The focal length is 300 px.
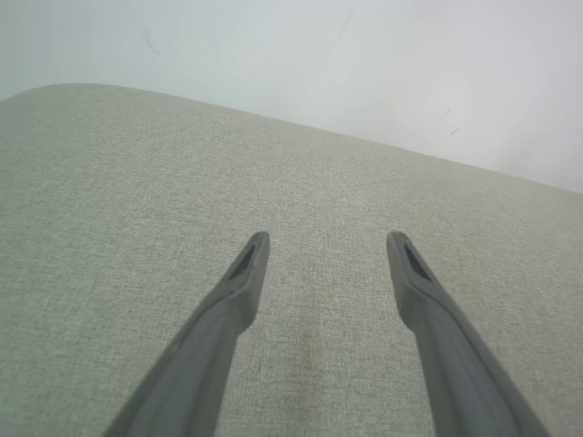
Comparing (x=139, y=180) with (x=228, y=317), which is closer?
(x=228, y=317)

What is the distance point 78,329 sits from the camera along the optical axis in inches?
5.97

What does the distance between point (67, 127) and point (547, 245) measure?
0.47m

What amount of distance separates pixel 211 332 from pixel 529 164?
75.5 centimetres

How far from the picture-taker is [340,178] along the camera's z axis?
28.3 cm

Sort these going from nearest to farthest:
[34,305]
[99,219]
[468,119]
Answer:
1. [34,305]
2. [99,219]
3. [468,119]

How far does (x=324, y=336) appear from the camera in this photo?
16.5 centimetres

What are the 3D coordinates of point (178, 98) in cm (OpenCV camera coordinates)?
(-14.6, -15.6, 39.3)

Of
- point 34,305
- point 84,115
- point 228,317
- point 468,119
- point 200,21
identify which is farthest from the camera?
point 468,119

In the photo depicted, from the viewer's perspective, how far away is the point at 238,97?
1.756 feet

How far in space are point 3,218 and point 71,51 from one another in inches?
18.13

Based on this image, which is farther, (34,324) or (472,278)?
(472,278)

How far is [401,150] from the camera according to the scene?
38.5 centimetres

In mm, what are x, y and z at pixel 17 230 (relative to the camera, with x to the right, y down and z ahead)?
(-164, 7, 187)

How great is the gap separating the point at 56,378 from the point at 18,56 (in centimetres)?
62.7

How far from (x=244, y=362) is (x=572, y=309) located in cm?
25.4

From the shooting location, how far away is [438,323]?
6.3cm

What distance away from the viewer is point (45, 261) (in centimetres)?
17.5

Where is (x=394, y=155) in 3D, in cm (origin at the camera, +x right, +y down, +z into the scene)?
(13.1, -8.2, 36.5)

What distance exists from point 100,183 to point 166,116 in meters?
0.13

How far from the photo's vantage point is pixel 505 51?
0.45 meters

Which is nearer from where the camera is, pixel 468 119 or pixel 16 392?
pixel 16 392

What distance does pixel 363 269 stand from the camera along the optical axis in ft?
0.66
